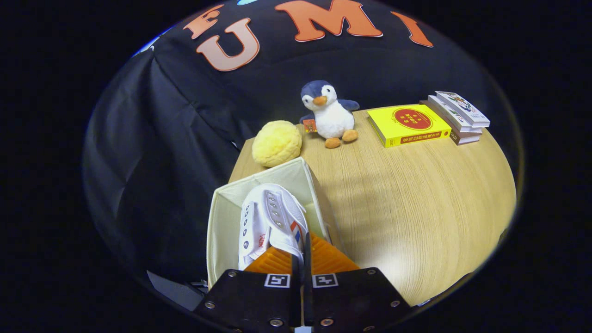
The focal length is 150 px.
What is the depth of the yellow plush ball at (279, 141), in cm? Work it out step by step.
Real size ≈ 16.1 cm
Edge pixels: (252, 152), (300, 133)
Size in pixels = √((300 - 252)² + (152 - 133)²) = 52 px
Depth = focal length · real size / size in pixels = 150 · 16.1 / 52 = 46.4 cm
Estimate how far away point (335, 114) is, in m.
0.41
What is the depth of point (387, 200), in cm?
30.3
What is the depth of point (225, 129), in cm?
84.6
